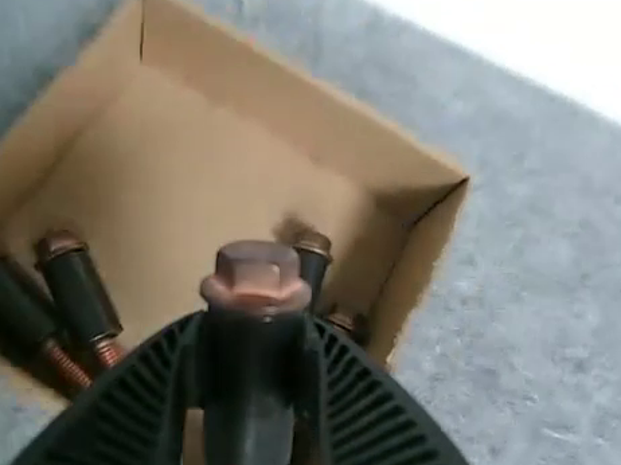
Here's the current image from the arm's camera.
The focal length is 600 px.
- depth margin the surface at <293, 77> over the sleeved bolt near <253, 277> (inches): 5.5
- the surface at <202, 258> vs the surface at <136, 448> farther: surface at <202, 258>
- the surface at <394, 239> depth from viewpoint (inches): 11.4
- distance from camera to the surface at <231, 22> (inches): 12.6
